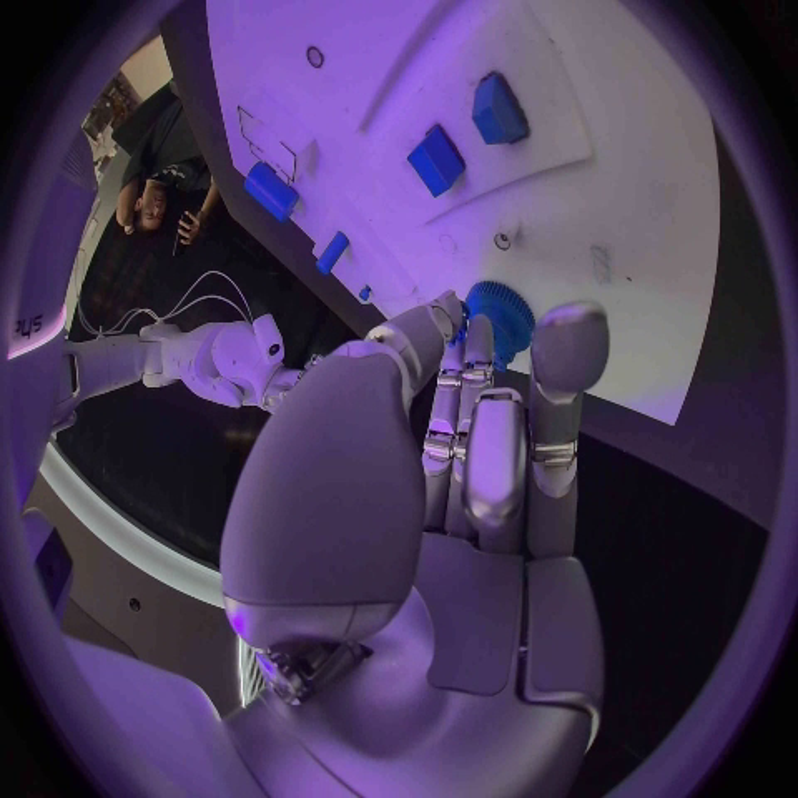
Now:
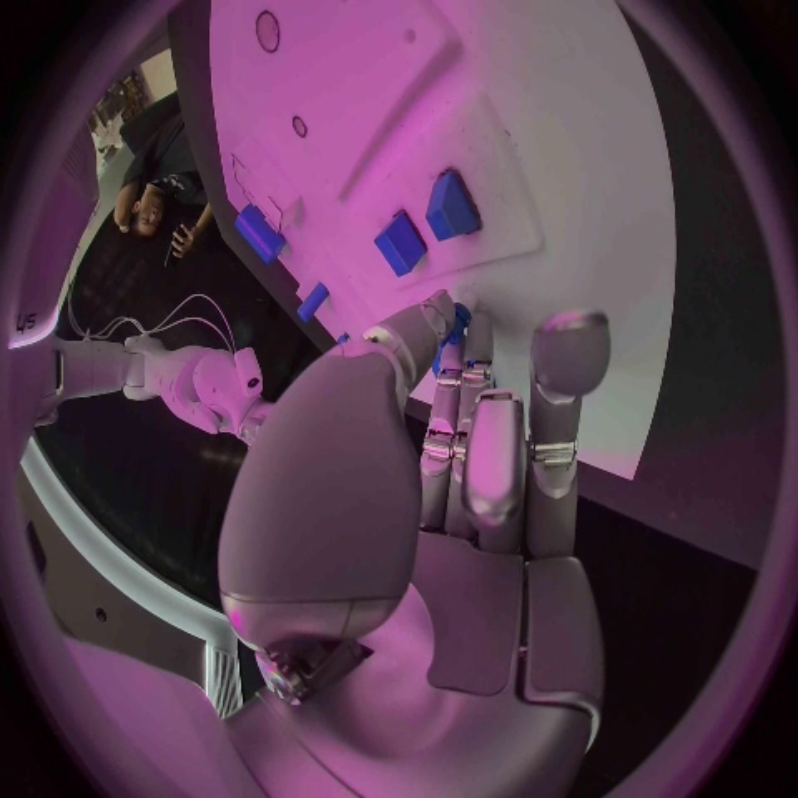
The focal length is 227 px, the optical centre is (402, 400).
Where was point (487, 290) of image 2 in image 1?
[532, 210]
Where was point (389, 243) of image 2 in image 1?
[426, 155]
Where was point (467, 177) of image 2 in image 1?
[513, 80]
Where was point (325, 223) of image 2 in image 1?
[343, 162]
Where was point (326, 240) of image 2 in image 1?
[345, 182]
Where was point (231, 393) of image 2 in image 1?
[252, 363]
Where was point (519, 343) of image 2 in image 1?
[565, 270]
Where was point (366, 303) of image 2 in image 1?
[390, 247]
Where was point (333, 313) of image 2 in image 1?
[353, 264]
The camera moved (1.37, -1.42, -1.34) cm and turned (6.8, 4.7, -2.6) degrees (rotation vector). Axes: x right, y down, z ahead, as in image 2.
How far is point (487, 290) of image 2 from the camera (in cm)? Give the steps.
Same point in image 1: (532, 210)
Lens distortion: too large to triangulate
Estimated depth ≈ 11.6 cm
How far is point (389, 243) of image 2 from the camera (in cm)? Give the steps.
Same point in image 1: (426, 155)
Lens distortion: too large to triangulate
Estimated depth ≈ 10.2 cm
